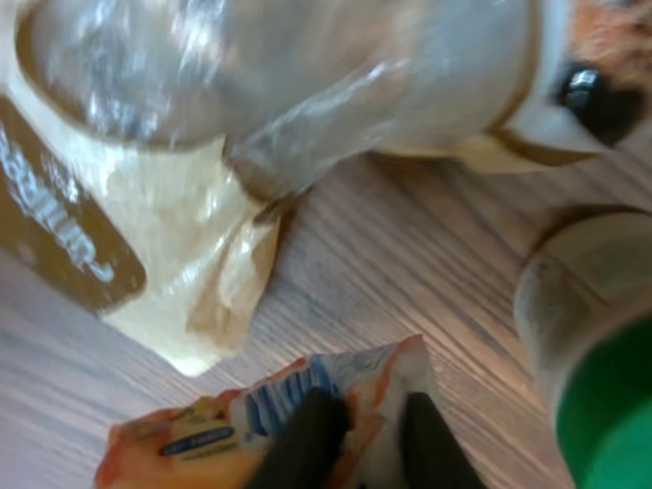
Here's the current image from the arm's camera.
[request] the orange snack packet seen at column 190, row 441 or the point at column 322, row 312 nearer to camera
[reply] the orange snack packet seen at column 190, row 441
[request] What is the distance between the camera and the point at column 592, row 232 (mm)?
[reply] 156 mm
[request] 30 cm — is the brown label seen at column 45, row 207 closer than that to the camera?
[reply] yes
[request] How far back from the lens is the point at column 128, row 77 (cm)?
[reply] 13.7 cm
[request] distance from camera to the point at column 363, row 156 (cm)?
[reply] 17.3 cm
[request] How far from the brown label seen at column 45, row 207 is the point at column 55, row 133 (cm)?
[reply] 2.5 cm
